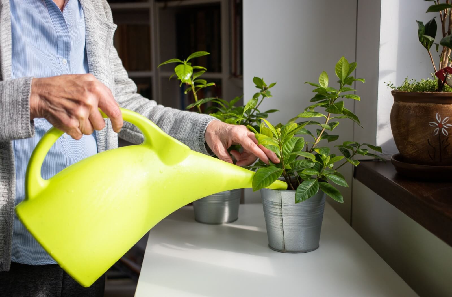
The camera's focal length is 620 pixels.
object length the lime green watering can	14.2 in
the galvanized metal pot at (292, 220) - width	4.9 in
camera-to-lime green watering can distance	33.7 in
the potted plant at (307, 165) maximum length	13.8 in
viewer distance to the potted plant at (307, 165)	40.7 in
